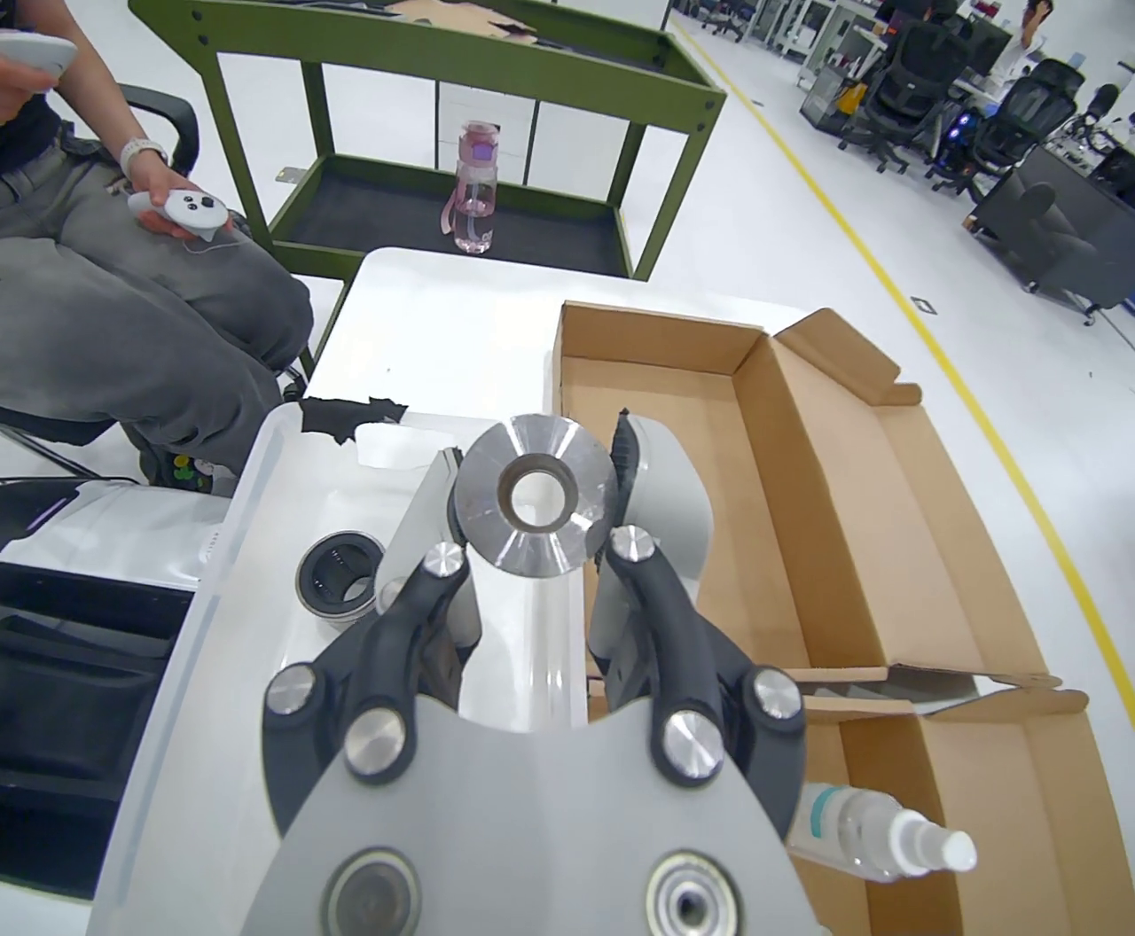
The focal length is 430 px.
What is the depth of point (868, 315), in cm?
175.2
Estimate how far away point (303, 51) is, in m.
0.469
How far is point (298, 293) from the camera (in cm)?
62.2
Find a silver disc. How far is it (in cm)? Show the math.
Pixel: (534, 547)
Opposite edges: (517, 575), (552, 415)
Size in the image = sqrt((552 - 517)^2 + (575 - 415)^2) = 164 px
Actual size ≈ 4.2 cm
Distance = focal length * actual size / size in the image = 430 * 4.2 / 164 = 11.0 cm
